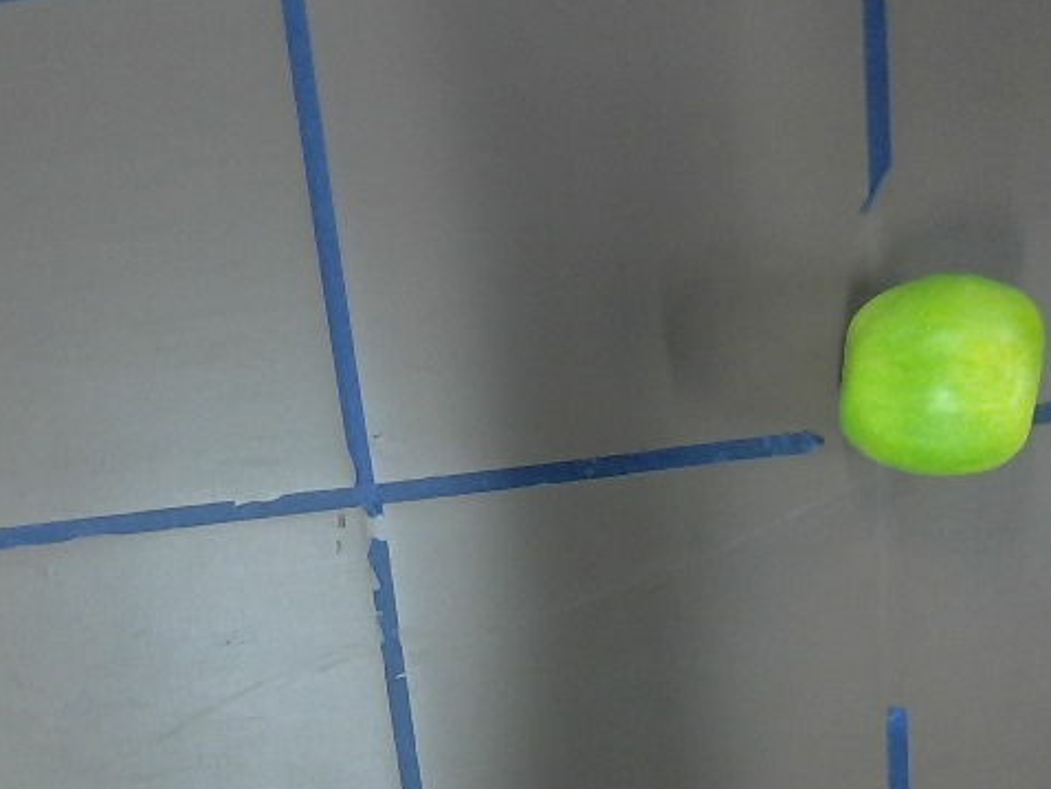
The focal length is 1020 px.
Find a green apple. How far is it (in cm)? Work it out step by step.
Location: (944, 352)
Endpoints: (942, 275), (942, 473)
Size in the image = 473 − 275 = 198 px
Physical size ≈ 7.8 cm
Depth = focal length × physical size ÷ size in the image = 1020 × 7.8 ÷ 198 = 40.2 cm
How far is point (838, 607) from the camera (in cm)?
48.2
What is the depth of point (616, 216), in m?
0.447
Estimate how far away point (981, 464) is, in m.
0.406
